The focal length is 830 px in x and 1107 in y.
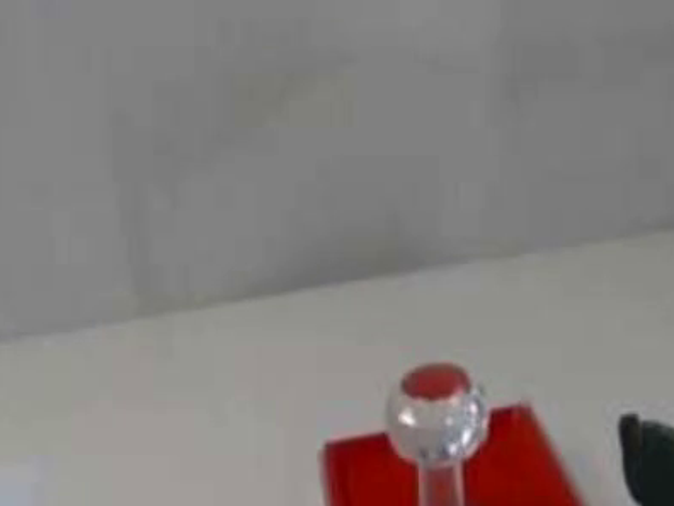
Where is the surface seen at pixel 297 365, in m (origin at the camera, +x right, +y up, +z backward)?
(-0.022, -0.044, -0.428)

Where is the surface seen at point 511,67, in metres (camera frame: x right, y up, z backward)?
(0.093, 0.075, -0.475)

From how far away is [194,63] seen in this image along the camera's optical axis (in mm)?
462

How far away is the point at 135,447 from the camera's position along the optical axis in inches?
15.02

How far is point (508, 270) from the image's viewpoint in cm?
48.8

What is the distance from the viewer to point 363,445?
340 mm

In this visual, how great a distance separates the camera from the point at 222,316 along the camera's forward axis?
485 mm

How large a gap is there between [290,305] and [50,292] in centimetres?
14.7

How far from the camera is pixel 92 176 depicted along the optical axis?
0.47 m

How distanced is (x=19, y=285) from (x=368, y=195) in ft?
0.70

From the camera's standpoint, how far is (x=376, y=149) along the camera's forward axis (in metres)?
0.48

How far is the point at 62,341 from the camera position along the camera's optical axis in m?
0.48

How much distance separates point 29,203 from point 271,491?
0.22 m

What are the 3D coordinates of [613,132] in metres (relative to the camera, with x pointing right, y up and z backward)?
(0.152, 0.049, -0.489)

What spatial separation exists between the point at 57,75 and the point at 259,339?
0.16m

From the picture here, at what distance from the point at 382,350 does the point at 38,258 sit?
21.2 cm

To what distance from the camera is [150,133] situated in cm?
47.0

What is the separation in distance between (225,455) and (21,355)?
175 mm
